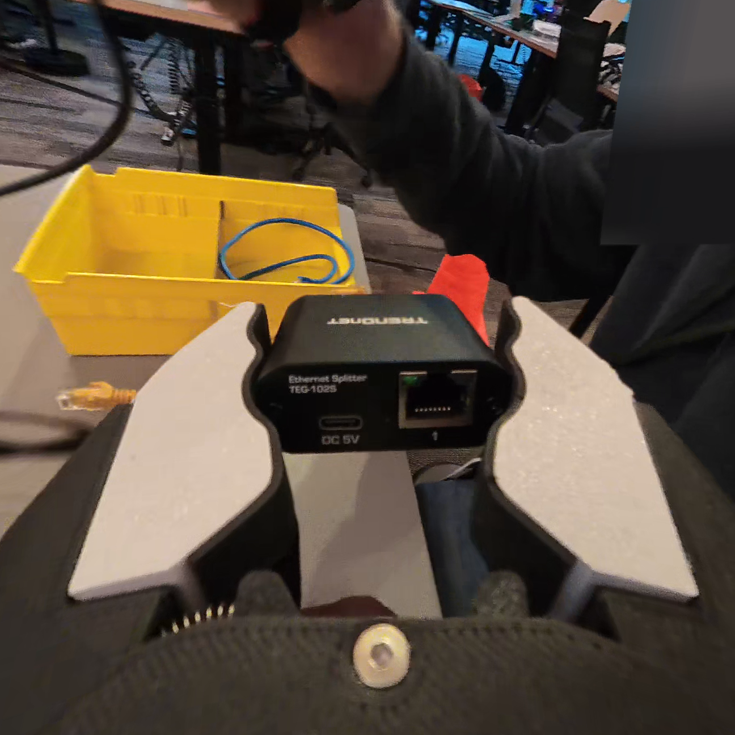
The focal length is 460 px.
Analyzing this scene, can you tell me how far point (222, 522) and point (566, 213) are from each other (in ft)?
1.291

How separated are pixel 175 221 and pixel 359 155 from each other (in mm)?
318

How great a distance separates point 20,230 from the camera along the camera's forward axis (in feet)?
1.862

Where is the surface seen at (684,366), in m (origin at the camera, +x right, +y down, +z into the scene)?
(0.204, -0.002, 0.285)

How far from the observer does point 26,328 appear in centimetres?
45.8

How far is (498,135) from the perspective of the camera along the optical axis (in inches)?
14.44

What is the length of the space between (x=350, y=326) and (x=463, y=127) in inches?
11.34

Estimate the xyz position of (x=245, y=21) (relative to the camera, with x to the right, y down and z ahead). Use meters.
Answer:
(-0.057, -0.164, 0.208)

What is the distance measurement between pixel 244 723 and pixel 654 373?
32.8 centimetres

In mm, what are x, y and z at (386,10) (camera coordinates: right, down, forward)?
(11, -204, 247)

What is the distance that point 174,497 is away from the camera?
73 mm

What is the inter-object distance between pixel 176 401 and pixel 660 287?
33.8cm

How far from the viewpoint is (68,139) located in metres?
2.334

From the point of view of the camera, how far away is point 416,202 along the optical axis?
1.190ft

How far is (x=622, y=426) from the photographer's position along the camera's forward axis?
0.081m

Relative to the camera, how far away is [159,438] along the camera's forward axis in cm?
8.3

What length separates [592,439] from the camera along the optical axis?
0.080m
